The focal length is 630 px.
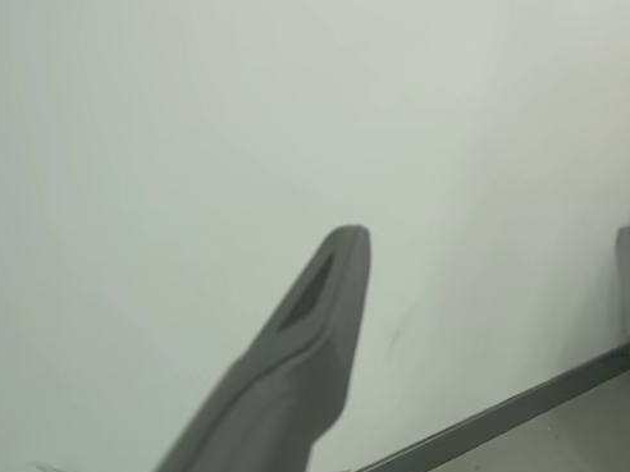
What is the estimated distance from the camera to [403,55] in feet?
1.406

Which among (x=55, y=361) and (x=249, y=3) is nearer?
(x=249, y=3)

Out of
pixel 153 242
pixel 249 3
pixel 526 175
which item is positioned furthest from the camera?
pixel 526 175

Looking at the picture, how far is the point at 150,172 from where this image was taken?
0.419 m

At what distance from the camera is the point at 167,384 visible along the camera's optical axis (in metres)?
0.499

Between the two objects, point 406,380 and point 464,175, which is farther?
point 406,380

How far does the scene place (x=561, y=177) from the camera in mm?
530

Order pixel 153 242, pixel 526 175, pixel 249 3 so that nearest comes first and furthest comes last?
pixel 249 3 → pixel 153 242 → pixel 526 175

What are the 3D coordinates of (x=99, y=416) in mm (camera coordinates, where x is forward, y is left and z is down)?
(493, 138, 119)

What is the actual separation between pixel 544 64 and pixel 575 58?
0.031 m

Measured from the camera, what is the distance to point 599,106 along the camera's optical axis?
0.505 metres

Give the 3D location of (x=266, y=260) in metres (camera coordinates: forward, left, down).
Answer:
(0.476, 0.031, 0.016)

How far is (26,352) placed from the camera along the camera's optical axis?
0.453 m

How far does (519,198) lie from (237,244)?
0.234 m

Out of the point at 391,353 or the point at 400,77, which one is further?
the point at 391,353

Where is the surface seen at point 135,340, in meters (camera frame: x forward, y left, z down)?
(0.474, 0.113, 0.067)

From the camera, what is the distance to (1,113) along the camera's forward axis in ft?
1.246

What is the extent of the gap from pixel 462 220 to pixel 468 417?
23.7 centimetres

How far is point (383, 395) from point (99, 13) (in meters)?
0.383

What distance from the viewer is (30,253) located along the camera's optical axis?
1.386ft

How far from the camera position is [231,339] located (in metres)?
0.499

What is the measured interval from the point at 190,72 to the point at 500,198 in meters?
0.266

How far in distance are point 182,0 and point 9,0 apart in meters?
0.081
